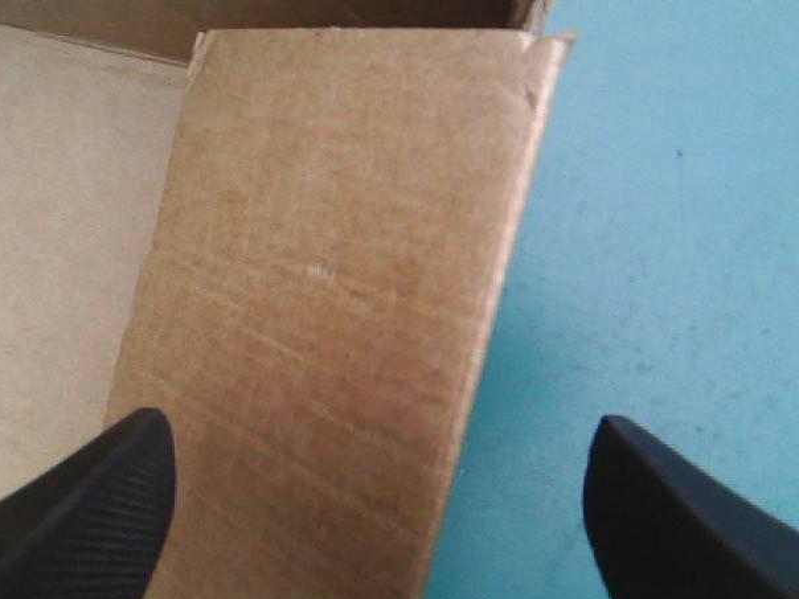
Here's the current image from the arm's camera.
Relative to the gripper, the teal-green cover seen at (667, 238) is on the right.
